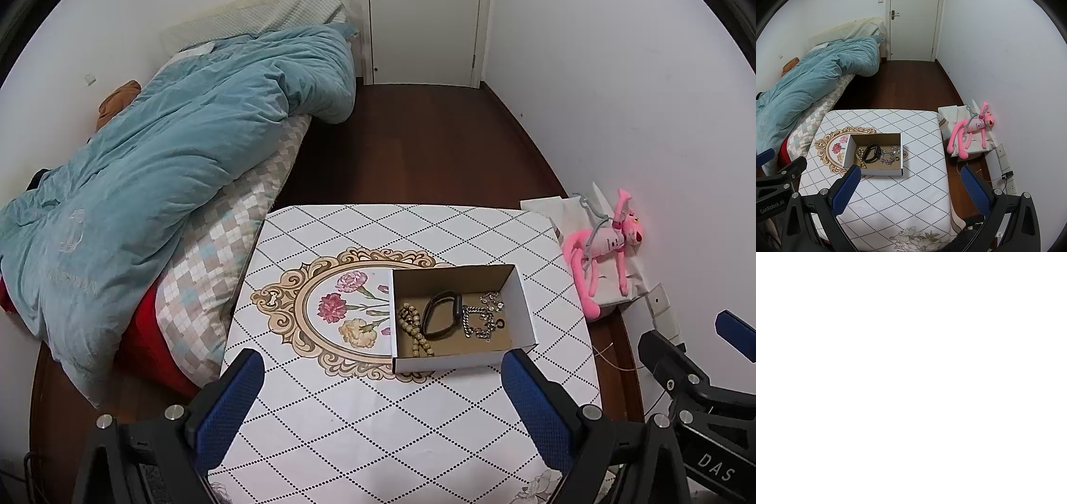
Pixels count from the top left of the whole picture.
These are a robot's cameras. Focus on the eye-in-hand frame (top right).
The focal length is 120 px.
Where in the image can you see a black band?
(871,153)

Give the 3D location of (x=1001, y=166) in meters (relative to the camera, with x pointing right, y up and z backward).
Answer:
(0.601, -0.231, -0.600)

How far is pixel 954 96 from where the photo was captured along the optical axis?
4.529 ft

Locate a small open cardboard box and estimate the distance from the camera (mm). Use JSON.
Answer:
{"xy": [901, 151], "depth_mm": 343}

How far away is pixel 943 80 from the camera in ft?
5.312

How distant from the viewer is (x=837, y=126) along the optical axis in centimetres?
47.4

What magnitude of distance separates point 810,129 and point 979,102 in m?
1.173

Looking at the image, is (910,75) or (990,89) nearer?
(990,89)

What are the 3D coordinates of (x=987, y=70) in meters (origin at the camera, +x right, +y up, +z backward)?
(0.580, 0.462, -0.679)

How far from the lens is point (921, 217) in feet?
0.948

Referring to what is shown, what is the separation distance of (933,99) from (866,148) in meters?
1.102

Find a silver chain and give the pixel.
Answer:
(888,157)

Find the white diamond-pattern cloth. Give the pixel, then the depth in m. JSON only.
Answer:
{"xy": [892, 194], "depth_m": 0.331}

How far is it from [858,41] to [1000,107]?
68.84 inches

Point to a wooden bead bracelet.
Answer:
[859, 157]

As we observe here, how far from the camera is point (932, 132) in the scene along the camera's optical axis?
477 mm

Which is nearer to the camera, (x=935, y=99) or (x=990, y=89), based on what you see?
(x=990, y=89)

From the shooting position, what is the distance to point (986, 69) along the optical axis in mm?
682

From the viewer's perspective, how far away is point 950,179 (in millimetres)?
792

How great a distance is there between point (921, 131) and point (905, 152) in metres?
0.113

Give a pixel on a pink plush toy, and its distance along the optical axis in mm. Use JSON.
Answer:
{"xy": [971, 128], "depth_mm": 769}

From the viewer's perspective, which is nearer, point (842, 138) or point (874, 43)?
point (842, 138)

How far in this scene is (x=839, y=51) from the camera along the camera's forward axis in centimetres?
89.5
